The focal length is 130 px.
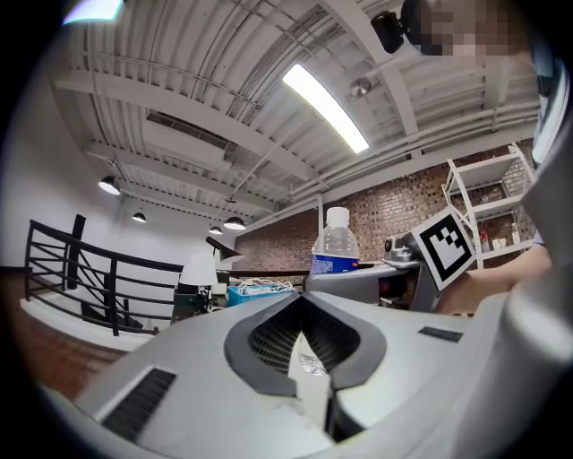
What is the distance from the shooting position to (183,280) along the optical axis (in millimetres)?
535

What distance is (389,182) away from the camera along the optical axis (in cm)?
166.1

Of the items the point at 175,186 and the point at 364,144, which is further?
the point at 175,186

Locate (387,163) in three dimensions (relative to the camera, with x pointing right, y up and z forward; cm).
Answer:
(140.2, 95.6, 165.2)

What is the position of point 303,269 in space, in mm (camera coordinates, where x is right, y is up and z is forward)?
(207, -745, 2369)

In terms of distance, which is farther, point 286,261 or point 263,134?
point 286,261

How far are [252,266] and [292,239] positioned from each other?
1.531 metres

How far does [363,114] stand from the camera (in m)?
1.239

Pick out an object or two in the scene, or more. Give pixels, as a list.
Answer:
- bottle (335, 251)

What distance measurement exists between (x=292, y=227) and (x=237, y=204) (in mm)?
1538

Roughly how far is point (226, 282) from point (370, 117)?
2.422 meters

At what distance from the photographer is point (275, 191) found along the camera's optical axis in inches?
106.60

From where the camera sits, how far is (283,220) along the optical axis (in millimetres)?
2951

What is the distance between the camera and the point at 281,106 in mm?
1244

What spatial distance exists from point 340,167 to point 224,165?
6.054ft

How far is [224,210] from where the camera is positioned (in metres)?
3.515

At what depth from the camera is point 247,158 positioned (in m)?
2.030

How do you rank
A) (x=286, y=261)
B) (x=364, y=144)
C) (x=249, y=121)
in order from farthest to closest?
(x=286, y=261)
(x=249, y=121)
(x=364, y=144)
